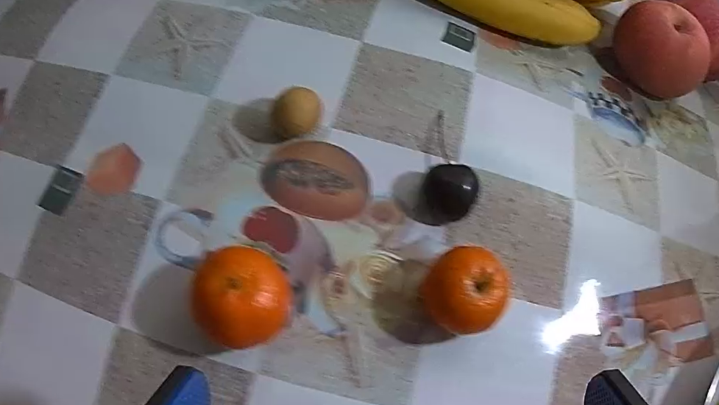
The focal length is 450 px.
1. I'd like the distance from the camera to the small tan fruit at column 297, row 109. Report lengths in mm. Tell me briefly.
The small tan fruit at column 297, row 109 is at a depth of 199 millimeters.
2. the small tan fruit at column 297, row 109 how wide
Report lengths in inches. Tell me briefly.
Measured across, the small tan fruit at column 297, row 109 comes to 1.0 inches.
